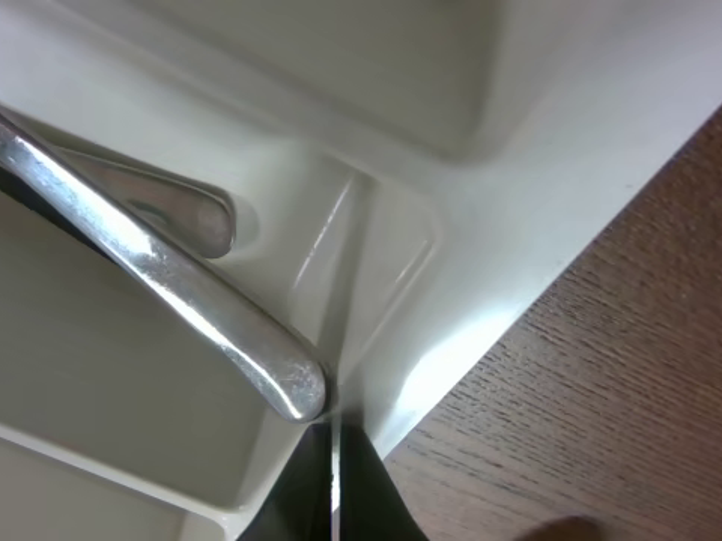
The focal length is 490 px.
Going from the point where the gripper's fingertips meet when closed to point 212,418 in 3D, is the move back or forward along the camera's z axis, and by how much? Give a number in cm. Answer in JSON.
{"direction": "forward", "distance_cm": 3.1}

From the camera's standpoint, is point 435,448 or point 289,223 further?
point 435,448

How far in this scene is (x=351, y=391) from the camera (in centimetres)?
9.3

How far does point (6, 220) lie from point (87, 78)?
50 millimetres

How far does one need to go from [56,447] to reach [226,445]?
4.0cm

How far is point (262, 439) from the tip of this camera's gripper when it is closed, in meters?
0.036

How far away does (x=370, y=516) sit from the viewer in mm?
60

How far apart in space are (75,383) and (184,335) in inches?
1.15

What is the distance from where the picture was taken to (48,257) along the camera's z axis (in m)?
0.131

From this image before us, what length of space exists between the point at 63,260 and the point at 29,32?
5.9 centimetres

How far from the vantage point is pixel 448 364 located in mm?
83

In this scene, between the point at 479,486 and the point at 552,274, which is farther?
the point at 479,486

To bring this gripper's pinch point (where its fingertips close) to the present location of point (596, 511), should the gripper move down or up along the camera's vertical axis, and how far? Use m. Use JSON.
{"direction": "down", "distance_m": 0.054}

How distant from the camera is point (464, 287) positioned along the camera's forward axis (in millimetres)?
76

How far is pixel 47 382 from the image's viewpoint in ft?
0.383

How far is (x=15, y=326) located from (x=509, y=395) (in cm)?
14.2

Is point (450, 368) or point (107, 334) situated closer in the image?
point (450, 368)

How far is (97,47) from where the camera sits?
10.6 centimetres

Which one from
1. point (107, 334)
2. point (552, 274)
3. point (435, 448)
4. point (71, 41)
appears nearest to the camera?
point (552, 274)

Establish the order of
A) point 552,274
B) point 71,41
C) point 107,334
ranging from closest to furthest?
point 552,274 < point 71,41 < point 107,334

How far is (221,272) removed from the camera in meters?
0.128

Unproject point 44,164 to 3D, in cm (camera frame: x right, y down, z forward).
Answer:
(-7.6, -2.5, 11.1)

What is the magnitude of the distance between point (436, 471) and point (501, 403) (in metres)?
0.042

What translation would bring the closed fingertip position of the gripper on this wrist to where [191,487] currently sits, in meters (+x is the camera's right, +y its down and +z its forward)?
(-0.035, 0.018, 0.021)

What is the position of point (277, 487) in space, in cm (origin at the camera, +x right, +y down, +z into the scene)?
(-1.2, 3.0, 6.8)

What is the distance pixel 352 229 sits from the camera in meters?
0.118

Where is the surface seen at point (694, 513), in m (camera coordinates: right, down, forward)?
(0.116, 0.085, 0.177)
